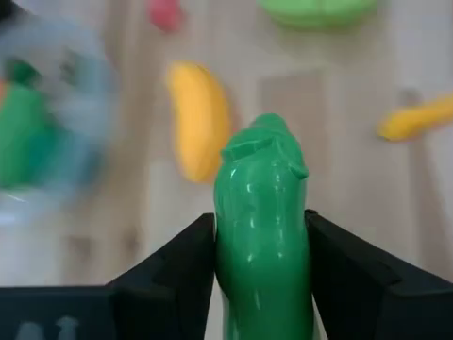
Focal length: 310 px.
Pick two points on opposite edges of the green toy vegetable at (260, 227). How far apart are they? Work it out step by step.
Real span ≈ 2.7 cm
Endpoints: (215, 230), (306, 225)
Span in pixels = √((306 - 215)² + (230 - 225)²) = 91 px
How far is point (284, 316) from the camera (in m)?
0.081
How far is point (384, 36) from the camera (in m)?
0.192
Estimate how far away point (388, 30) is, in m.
0.192
